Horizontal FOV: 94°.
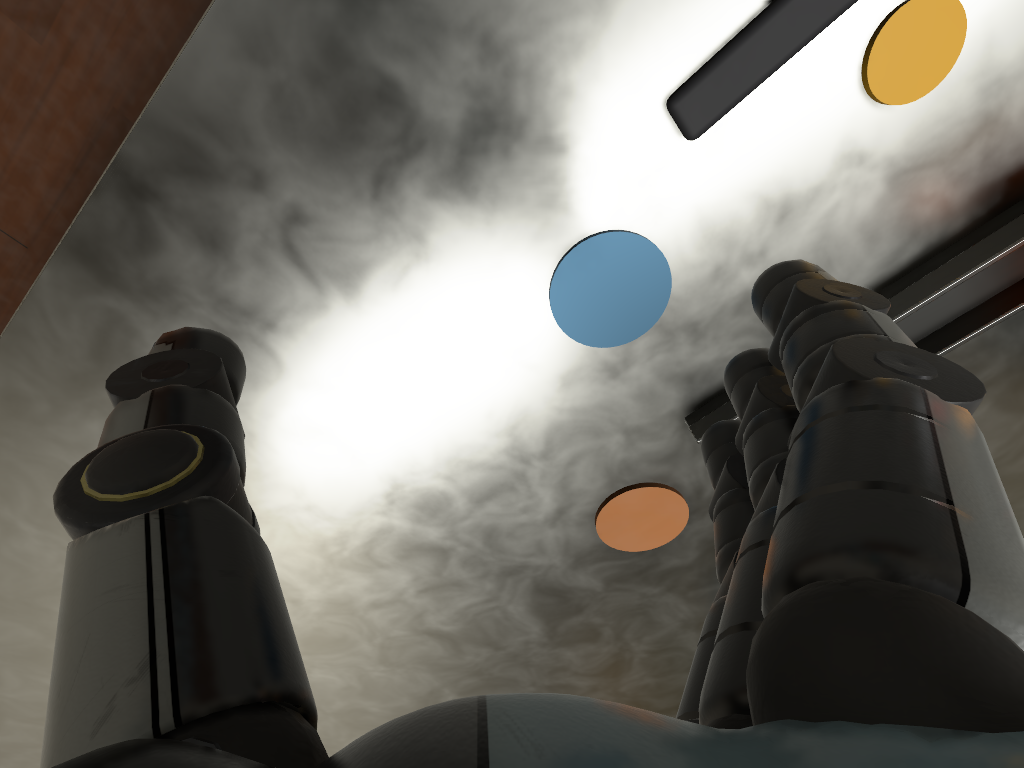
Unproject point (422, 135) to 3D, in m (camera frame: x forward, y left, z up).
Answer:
(0.281, 0.053, 0.147)

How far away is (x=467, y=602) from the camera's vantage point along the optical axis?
52.7 cm

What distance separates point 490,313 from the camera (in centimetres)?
34.4

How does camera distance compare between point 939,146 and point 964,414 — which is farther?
point 939,146

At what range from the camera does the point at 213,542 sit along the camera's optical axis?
0.08m

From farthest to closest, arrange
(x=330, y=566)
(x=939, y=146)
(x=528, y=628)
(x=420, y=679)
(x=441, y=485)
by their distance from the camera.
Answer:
(x=420, y=679) → (x=528, y=628) → (x=330, y=566) → (x=441, y=485) → (x=939, y=146)

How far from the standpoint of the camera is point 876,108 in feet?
0.93

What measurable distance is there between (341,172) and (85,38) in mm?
1135

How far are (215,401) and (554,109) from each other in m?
0.25

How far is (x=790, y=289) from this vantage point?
0.13 metres

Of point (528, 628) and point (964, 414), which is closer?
point (964, 414)

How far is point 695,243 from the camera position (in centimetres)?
32.3

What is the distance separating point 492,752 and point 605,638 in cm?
62.8

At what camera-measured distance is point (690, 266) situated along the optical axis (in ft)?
1.09

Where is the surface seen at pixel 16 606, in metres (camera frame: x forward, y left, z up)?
(0.498, 0.519, -0.233)

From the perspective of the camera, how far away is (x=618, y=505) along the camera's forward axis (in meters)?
0.45

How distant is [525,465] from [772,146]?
0.29m

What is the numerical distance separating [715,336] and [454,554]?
1.059ft

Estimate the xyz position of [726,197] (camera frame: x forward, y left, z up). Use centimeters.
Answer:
(30.8, -13.9, 12.1)

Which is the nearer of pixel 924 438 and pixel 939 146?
pixel 924 438

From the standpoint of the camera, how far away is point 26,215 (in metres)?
1.11

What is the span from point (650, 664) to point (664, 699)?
0.10 m

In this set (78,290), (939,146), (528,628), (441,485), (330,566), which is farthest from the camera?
(528,628)
